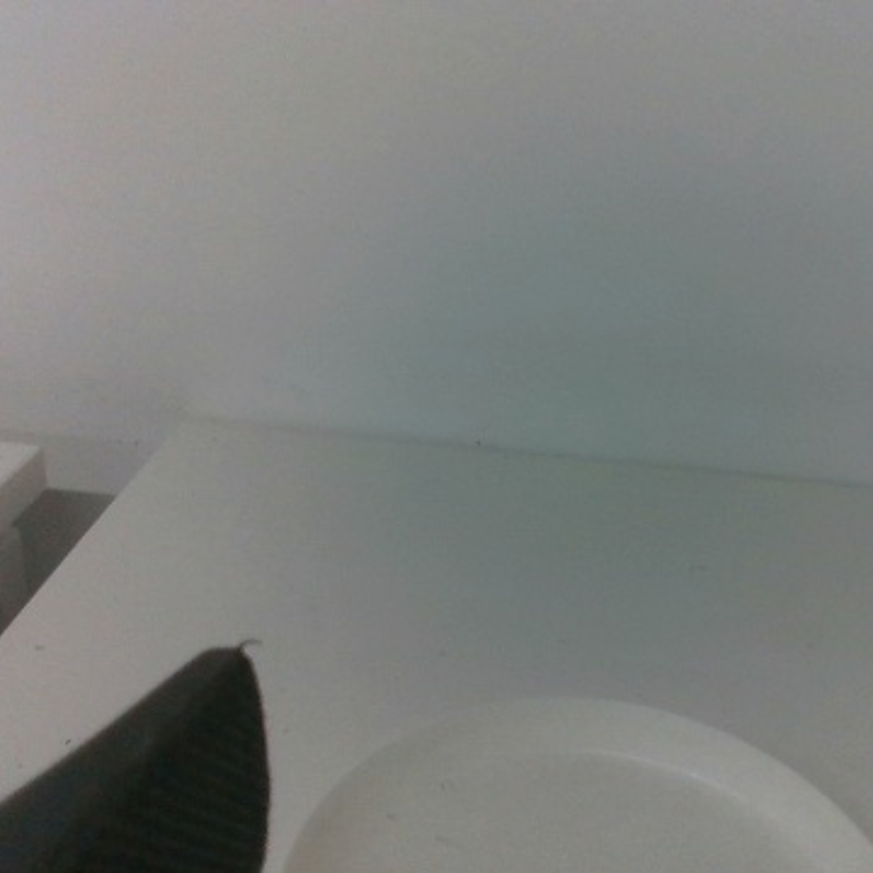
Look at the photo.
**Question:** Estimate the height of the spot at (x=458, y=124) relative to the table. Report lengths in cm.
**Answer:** 18.8

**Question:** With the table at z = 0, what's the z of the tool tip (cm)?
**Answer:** 19.9

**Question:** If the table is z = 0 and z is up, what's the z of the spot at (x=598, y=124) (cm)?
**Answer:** 19.6

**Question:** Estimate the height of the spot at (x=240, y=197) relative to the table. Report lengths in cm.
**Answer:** 13.7

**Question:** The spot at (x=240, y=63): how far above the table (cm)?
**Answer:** 20.7

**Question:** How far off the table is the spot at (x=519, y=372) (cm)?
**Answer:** 5.1

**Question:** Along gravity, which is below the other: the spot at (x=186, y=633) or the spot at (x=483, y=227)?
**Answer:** spot at (x=186, y=633)

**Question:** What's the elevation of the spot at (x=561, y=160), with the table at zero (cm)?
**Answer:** 17.5

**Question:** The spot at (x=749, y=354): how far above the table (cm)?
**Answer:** 7.7

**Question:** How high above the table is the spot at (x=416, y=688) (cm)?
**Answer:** 0.0

